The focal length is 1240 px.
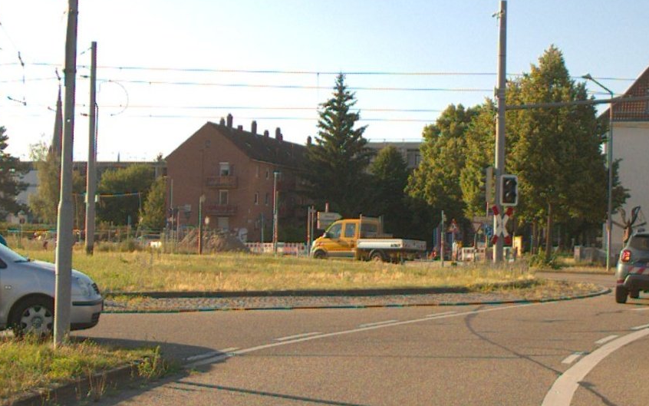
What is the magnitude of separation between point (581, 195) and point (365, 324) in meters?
52.4

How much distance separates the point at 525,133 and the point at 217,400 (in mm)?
61027

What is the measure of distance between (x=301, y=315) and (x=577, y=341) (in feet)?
16.1

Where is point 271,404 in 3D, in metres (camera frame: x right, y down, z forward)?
(-0.45, 1.63, 10.53)

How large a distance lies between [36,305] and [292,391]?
4445 mm

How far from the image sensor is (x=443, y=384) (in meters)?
12.4

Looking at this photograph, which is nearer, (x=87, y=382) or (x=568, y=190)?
(x=87, y=382)

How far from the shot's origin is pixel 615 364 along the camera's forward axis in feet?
50.0

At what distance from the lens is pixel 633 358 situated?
15847 millimetres

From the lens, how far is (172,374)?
12205 mm

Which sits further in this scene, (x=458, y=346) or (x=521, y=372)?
(x=458, y=346)

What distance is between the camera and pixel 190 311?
67.1 ft

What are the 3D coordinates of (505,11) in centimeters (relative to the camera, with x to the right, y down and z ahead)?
(599, -602, 4121)

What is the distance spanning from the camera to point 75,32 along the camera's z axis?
12.7 m

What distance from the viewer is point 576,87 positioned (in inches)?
2834

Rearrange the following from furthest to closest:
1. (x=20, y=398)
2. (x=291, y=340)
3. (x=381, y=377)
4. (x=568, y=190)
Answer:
(x=568, y=190), (x=291, y=340), (x=381, y=377), (x=20, y=398)

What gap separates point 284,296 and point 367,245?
3889cm

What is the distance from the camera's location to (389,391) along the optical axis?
11709 mm

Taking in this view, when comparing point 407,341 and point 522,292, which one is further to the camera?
point 522,292

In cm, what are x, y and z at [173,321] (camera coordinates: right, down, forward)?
(-227, 171, 1862)

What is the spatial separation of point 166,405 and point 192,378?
1.81 meters

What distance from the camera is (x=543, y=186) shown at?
233ft

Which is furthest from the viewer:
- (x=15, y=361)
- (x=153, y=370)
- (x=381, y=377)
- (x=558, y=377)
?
(x=558, y=377)
